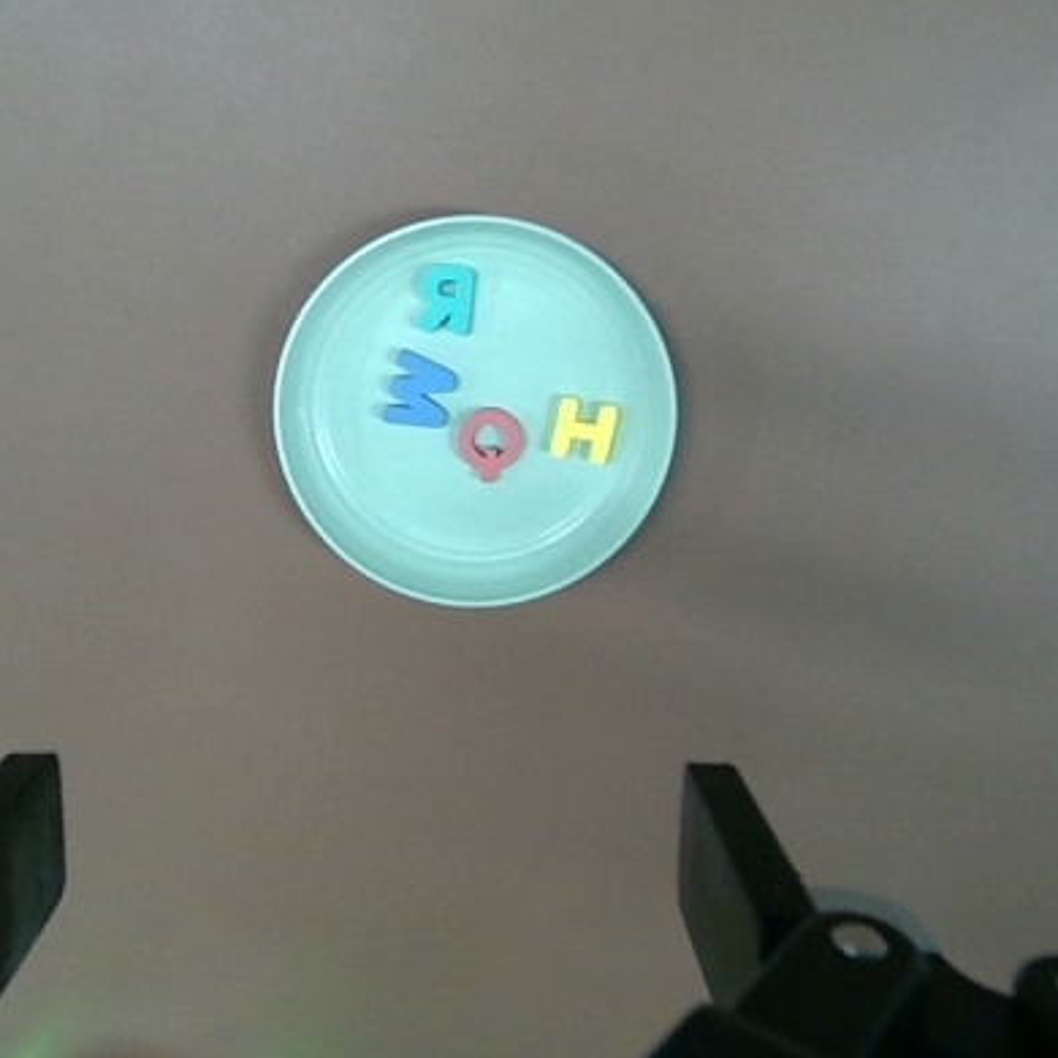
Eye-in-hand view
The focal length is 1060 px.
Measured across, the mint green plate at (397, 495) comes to 7.8 inches.
